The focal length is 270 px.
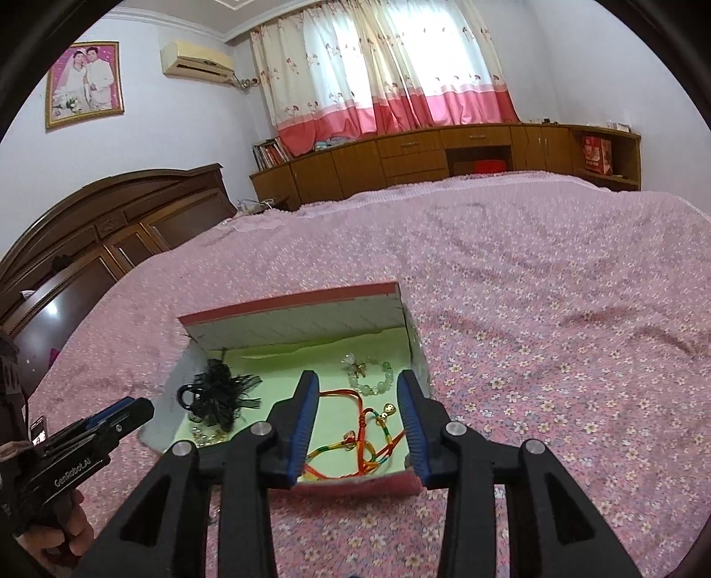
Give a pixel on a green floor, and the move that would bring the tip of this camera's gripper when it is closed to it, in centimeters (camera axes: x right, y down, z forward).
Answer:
(296, 361), offset (-6.8, 2.3, 16.9)

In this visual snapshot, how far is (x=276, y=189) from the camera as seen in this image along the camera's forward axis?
2.455m

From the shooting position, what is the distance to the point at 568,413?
15.7 cm

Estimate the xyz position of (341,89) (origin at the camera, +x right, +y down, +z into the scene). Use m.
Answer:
(-0.143, -2.238, 2.122)

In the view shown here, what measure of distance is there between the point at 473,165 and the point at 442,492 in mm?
2734

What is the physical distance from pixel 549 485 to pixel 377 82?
307.4cm

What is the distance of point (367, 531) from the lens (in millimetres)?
143

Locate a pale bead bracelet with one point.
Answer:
[369, 378]

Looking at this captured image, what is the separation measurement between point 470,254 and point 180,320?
422 millimetres

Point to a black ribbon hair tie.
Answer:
(217, 398)

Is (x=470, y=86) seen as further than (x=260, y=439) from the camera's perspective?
Yes

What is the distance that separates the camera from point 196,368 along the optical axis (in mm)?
310

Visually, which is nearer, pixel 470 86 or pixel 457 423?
pixel 457 423

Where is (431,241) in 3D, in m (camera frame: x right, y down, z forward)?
(0.133, -0.117, 0.455)

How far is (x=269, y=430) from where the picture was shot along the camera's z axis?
76 mm

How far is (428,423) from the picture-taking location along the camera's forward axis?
8.2cm

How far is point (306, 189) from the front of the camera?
2426 millimetres

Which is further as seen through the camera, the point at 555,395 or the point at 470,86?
the point at 470,86

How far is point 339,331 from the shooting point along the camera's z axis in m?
0.284

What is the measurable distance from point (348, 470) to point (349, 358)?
0.374 ft

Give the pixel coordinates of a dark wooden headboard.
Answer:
(111, 231)
